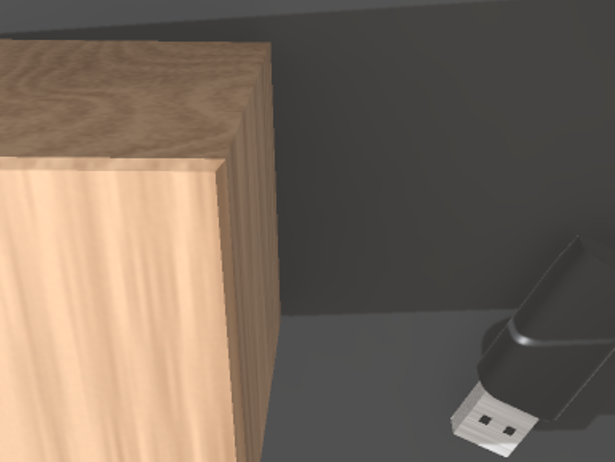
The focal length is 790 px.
**Question:** Can you estimate how far the cube at pixel (63, 277) is from the surface at (392, 63), in mm? Tell me briefly.
**Answer:** Best guess: 61 mm.

**Question:** For this image, is the cube at pixel (63, 277) less than 57 mm away from the camera? Yes or no?
**Answer:** no

**Question:** how far away is the surface at (465, 392) from the camera in this shot
Report lengths in mm. Tell me briefly.
**Answer:** Roughly 148 mm.

**Question:** Check whether the distance from the camera to the surface at (452, 342) exceeds 100 mm. Yes or no?
**Answer:** yes

**Question:** How far is the surface at (432, 0) from me, looking through this camera, in mm? Tell me briefly.
**Answer:** Looks like 116 mm.

**Question:** Judging by depth only, is the surface at (519, 151) nearer to the viewer than the surface at (371, 422)? Yes or no?
**Answer:** yes

